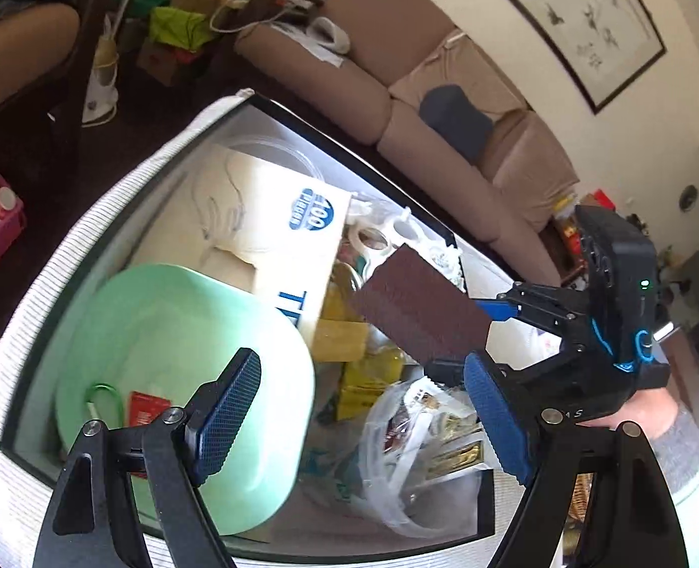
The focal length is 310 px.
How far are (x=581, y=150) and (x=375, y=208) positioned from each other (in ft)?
7.215

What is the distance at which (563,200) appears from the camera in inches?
70.27

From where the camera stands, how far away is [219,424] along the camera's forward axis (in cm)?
8.0

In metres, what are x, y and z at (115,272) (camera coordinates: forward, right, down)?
(0.145, -0.138, -0.005)

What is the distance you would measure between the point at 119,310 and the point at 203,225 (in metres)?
0.087

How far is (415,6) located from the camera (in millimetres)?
989

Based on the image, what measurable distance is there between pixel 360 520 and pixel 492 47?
1.959 meters

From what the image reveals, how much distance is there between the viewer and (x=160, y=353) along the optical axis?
142 mm

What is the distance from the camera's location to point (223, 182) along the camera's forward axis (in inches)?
8.35

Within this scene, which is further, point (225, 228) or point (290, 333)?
point (225, 228)

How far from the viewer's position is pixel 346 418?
0.266 meters

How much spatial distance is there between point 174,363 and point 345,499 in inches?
5.35

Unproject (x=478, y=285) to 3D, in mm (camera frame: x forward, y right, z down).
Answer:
(628, 279, 4)

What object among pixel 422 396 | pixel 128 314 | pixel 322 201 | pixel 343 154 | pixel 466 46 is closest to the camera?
pixel 128 314

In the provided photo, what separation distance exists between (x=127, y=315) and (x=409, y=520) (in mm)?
189

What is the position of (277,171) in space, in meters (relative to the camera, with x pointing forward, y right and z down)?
(0.232, -0.058, -0.089)

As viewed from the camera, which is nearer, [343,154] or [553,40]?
[343,154]

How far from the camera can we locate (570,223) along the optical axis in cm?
182.8

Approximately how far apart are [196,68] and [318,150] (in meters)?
1.055

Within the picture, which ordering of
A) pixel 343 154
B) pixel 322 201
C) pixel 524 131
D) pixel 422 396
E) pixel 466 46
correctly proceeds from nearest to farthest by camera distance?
pixel 422 396 < pixel 322 201 < pixel 343 154 < pixel 466 46 < pixel 524 131

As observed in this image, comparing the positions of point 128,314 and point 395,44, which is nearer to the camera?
point 128,314

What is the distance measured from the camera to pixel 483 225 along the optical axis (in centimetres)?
117.1

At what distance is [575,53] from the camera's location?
3.569ft
